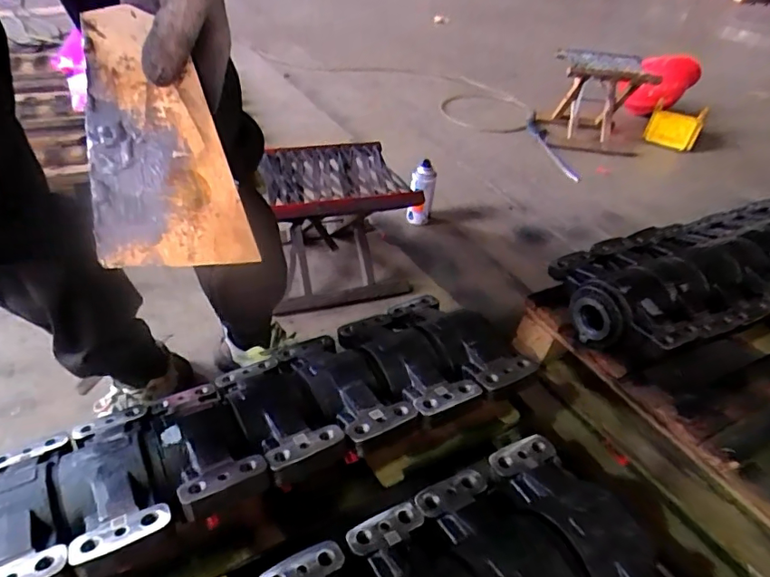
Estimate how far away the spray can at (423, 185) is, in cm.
127.6
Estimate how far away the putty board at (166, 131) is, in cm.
37.4
